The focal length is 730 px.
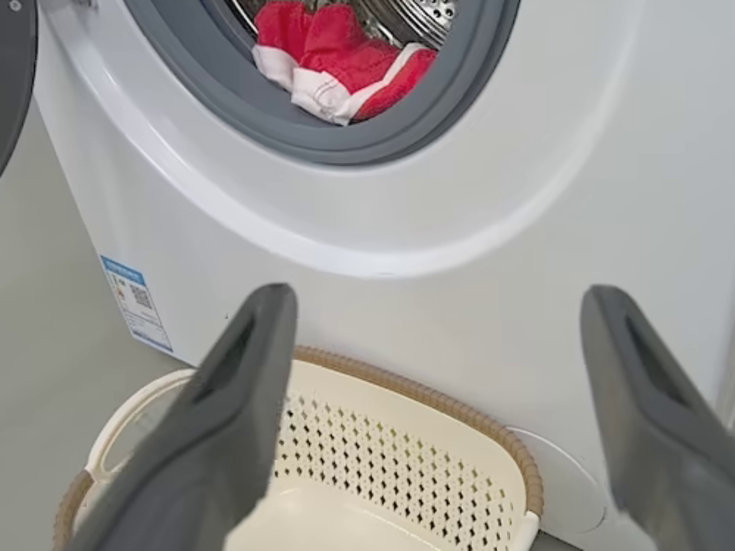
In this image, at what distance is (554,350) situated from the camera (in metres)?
0.441

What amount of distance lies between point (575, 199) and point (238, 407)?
1.032 feet

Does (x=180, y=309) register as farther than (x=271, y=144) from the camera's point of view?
Yes

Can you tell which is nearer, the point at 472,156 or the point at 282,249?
the point at 472,156

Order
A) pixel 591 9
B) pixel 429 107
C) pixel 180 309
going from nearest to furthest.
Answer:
1. pixel 591 9
2. pixel 429 107
3. pixel 180 309

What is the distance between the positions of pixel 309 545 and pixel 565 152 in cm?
38.7

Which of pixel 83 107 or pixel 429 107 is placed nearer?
pixel 429 107

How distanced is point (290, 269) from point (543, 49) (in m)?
0.273

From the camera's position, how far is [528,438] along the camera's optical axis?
50.3 centimetres

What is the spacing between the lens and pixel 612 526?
0.504m

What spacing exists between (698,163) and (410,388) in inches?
11.14

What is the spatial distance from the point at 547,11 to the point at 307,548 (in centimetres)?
44.7

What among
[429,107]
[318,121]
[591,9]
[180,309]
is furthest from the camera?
[180,309]

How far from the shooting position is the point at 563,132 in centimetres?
36.5

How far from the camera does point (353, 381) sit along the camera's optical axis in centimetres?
56.6

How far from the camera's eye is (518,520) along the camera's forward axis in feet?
1.583

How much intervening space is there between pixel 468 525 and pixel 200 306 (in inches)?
11.86

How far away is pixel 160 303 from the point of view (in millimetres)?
722

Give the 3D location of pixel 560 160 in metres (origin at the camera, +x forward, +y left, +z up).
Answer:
(0.371, -0.102, 0.060)

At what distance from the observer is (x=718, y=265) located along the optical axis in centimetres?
33.9

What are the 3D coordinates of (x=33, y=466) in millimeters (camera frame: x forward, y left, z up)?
(720, 312, -177)

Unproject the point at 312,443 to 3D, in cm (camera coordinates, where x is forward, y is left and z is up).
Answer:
(62.5, 4.4, -13.8)

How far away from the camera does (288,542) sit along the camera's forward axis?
602mm
